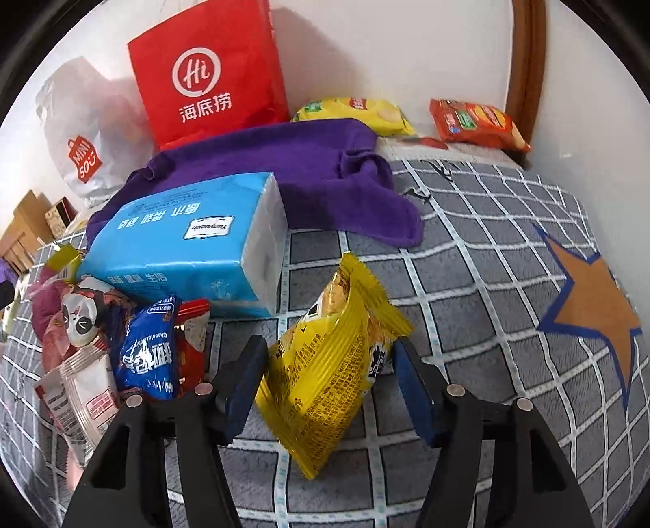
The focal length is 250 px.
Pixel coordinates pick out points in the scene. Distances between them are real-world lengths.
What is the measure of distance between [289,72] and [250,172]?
243 millimetres

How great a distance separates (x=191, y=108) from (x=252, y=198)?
0.312 meters

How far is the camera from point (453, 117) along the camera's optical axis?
319 millimetres

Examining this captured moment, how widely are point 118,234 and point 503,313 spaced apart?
0.263m

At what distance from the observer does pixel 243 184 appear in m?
0.143

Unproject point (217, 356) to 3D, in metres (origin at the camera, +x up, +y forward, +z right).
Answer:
(-0.047, 0.132, -0.066)

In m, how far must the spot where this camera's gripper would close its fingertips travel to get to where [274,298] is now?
0.046

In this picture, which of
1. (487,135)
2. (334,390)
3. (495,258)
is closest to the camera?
(334,390)

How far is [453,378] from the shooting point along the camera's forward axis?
4.47 inches

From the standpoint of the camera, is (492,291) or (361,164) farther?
(361,164)

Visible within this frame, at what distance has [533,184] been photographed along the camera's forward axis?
0.779ft

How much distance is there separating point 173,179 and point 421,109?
0.455m

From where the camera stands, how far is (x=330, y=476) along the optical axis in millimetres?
86

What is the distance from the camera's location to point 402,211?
0.582 ft

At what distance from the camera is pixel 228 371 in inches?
3.16

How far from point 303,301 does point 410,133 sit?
315 millimetres

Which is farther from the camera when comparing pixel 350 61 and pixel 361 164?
pixel 350 61

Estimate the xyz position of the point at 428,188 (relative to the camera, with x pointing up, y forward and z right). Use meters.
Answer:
(0.085, 0.219, 0.095)

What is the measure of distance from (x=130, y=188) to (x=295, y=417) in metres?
0.370

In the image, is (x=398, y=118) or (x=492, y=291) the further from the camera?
(x=398, y=118)

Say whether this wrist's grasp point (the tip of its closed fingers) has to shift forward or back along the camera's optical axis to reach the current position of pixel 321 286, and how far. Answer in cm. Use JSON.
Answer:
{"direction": "forward", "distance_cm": 3.0}

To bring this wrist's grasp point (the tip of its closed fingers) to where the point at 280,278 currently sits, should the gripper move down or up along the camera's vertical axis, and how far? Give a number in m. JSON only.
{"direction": "up", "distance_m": 0.035}

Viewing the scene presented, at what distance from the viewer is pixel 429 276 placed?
6.17 inches

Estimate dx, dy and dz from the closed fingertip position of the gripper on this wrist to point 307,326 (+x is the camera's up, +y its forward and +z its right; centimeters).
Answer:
(1.8, -3.6, -0.9)

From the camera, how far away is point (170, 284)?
117mm

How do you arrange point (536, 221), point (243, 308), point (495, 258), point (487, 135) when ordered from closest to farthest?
point (243, 308) → point (495, 258) → point (536, 221) → point (487, 135)

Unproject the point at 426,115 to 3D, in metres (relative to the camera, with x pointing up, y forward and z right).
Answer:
(0.315, 0.390, 0.189)
